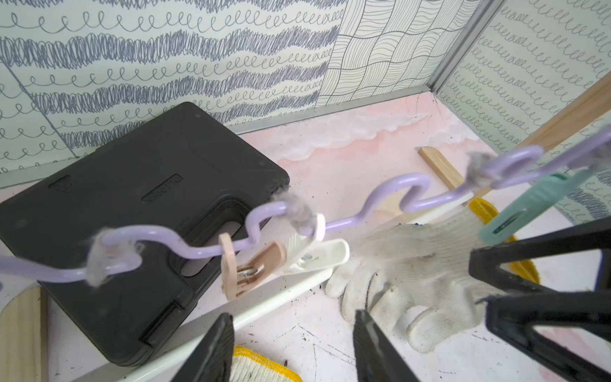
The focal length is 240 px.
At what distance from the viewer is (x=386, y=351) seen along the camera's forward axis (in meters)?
0.073

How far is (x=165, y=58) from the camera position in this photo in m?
0.288

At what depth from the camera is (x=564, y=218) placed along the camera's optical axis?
0.477 meters

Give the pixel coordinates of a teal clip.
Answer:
(531, 210)

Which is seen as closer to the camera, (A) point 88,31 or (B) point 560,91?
(A) point 88,31

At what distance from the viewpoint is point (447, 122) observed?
0.568m

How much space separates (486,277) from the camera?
0.154 meters

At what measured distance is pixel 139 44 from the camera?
264mm

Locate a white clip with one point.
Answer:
(325, 254)

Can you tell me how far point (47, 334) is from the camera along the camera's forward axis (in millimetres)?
206

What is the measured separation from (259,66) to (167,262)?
0.293 metres

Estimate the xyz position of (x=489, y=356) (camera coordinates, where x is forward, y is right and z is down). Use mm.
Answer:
(302, 224, 189)

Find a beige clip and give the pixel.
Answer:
(252,263)

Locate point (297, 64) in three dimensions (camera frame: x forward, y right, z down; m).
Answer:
(0.402, -0.015, -0.200)

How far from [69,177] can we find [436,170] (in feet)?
1.746

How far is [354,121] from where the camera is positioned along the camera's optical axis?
0.490m

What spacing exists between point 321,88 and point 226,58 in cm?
20.5

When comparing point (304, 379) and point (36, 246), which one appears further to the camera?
point (304, 379)

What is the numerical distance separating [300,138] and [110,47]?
278mm

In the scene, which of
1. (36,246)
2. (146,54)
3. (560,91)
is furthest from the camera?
(560,91)
